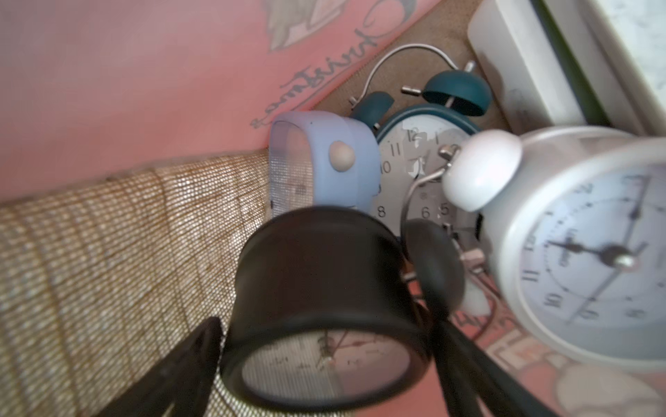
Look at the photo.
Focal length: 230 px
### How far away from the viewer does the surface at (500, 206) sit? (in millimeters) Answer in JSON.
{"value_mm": 83}

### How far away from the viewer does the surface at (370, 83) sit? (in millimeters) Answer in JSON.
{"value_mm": 178}

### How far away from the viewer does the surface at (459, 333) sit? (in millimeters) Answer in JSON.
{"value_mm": 84}

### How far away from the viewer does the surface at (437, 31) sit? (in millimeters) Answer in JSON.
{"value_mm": 159}

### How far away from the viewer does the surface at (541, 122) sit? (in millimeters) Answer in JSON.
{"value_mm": 121}

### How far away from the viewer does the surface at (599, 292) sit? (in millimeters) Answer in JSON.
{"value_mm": 77}

